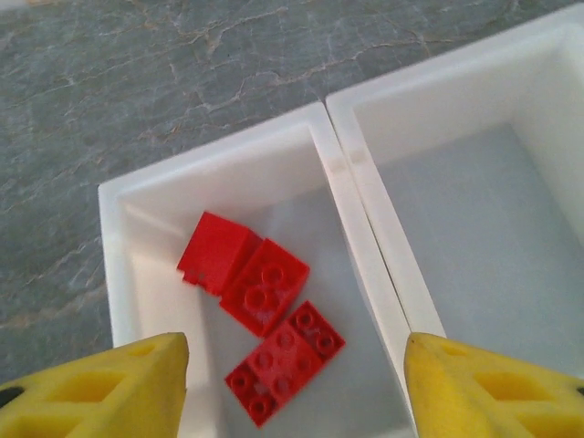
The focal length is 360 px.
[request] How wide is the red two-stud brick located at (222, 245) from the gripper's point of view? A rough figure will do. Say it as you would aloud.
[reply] Three centimetres
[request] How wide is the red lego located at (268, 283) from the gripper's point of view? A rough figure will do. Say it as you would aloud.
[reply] Five centimetres
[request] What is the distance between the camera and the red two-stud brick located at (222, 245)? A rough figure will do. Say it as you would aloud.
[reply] Twenty centimetres
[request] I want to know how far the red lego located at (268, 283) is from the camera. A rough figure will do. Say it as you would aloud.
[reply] Twenty centimetres
